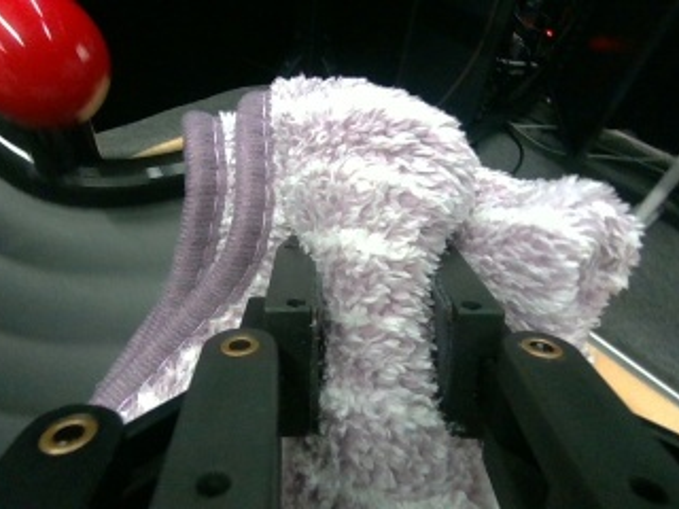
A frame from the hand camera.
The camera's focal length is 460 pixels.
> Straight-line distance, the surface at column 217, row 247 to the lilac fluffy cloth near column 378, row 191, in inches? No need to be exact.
Best guess: 2 in.
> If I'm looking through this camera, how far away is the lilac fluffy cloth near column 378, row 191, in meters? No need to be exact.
Looks like 0.09 m.
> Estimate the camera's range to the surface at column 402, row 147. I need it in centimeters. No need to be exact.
10 cm from the camera.
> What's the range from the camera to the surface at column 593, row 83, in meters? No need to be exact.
Approximately 1.46 m.
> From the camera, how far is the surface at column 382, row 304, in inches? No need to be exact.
Approximately 3 in.
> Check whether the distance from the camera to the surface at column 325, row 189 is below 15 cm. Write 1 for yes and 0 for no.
1
